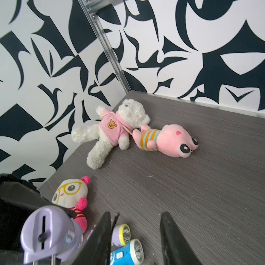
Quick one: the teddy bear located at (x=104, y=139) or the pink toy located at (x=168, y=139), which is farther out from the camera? That would be the teddy bear.
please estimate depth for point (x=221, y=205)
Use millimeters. Close to 352 millimeters.
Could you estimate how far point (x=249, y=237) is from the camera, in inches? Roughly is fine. I'd say 12 inches.
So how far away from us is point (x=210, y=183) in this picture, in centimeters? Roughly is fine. It's roughly 39 centimeters from the lens.
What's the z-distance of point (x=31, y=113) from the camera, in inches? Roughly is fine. Depth: 26 inches.
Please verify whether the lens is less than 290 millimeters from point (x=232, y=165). no
